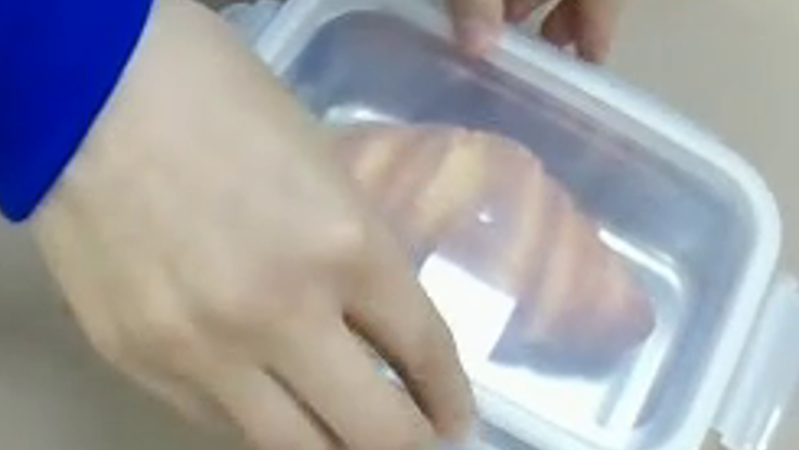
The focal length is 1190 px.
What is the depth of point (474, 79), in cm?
41.9
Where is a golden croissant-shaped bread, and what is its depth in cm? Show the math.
Position in the image: (474, 200)
Endpoints: (411, 125), (605, 362)
Span in the image = sqrt((605 - 411)^2 + (362 - 125)^2) = 306 px
Actual span ≈ 10.9 cm
Depth = focal length * actual span / span in the image = 1190 * 10.9 / 306 = 42.4 cm
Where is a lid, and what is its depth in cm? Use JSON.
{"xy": [598, 249], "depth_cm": 41.1}
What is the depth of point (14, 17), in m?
0.284
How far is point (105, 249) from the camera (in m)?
0.308
